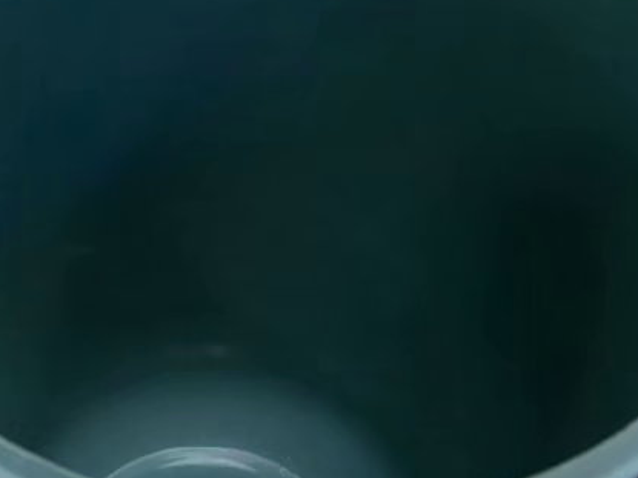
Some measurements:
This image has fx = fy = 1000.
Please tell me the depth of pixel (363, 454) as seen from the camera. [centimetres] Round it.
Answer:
15
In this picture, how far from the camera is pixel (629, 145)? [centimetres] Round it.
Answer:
10
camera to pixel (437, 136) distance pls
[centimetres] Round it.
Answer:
12
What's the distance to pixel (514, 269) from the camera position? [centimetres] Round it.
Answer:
12
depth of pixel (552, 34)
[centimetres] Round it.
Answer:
11
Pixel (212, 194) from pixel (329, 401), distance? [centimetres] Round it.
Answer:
4
